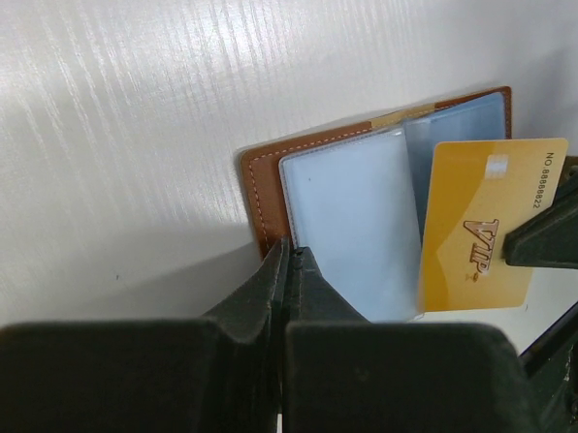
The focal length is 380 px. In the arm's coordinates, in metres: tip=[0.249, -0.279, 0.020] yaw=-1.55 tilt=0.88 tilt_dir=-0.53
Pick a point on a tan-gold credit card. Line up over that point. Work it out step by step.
Tan-gold credit card: at (490, 184)
Going straight down, the gripper lands at: (286, 251)
Offset right in the picture ~ 0.074 m
Offset up in the picture ~ 0.027 m
Picture right, in the arm's axes = (cos(yaw), sin(yaw)) = (cos(-1.55), sin(-1.55)) = (0.021, -1.000)
Picture up, in the arm's axes = (-sin(yaw), cos(yaw)) = (1.000, 0.021)
Move = offset right * picture right + offset up * picture up = 0.074 * (0.021, -1.000) + 0.027 * (1.000, 0.021) = (0.029, -0.073) m
Target = tip + move = (0.249, -0.279) + (0.029, -0.073) = (0.278, -0.352) m
Distance to move = sqrt(0.029**2 + (-0.073)**2) = 0.079 m
Already lined up (within 0.02 m)? 0.079 >= 0.02, so no
